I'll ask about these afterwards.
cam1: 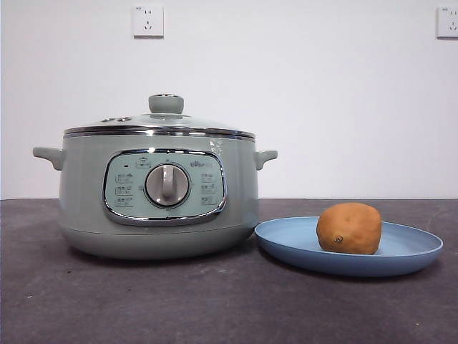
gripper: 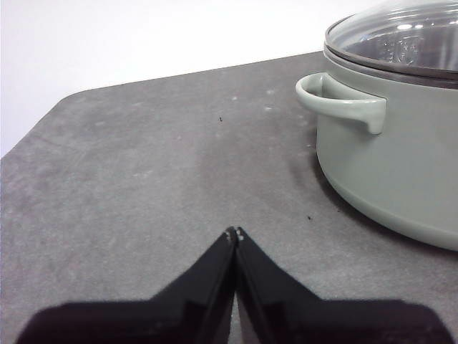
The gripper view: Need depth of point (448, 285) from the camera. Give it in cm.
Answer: 23.0 centimeters
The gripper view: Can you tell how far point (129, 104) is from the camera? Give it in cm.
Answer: 64.8 centimeters
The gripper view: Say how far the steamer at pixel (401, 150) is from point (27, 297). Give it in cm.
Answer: 31.5 centimeters
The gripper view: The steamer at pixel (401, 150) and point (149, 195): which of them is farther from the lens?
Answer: point (149, 195)
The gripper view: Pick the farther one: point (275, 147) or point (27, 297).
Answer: point (275, 147)
